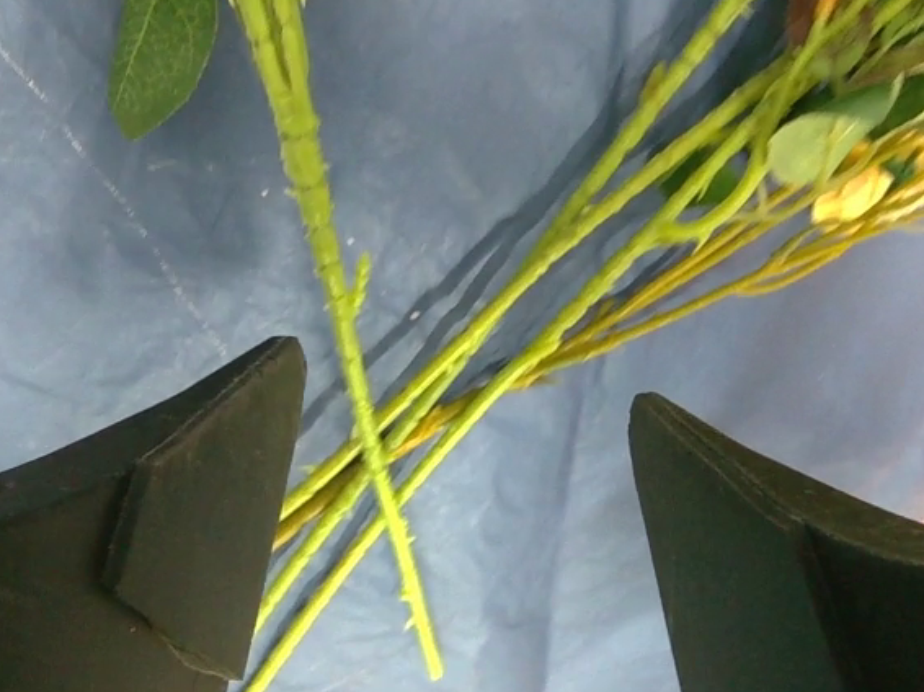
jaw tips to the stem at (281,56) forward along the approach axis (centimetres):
4.9
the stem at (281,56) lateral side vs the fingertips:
left
